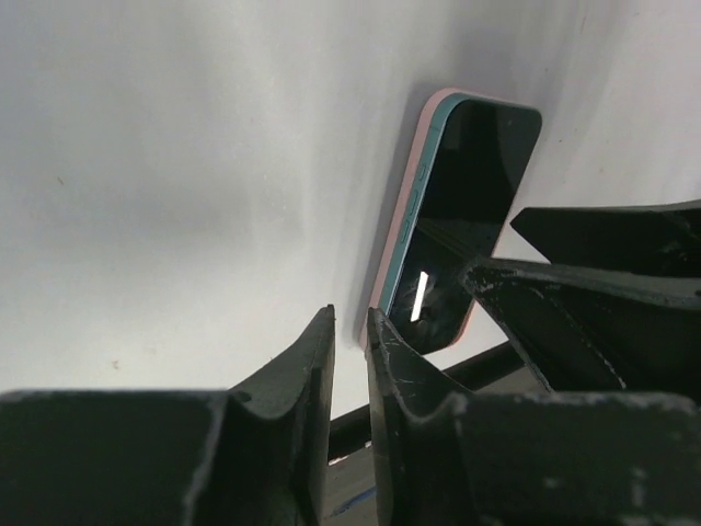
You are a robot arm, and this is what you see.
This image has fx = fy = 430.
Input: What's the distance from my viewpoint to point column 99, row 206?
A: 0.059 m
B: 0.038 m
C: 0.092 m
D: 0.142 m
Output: D
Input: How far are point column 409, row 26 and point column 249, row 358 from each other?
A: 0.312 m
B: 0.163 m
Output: B
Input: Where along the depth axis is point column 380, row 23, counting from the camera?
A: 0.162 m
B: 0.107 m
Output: A
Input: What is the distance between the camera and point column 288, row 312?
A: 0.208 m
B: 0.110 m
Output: A
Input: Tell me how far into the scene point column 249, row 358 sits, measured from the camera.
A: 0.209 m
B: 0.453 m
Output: A
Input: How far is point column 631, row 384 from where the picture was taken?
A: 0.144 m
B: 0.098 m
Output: A
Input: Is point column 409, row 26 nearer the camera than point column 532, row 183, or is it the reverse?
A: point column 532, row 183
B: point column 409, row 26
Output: B
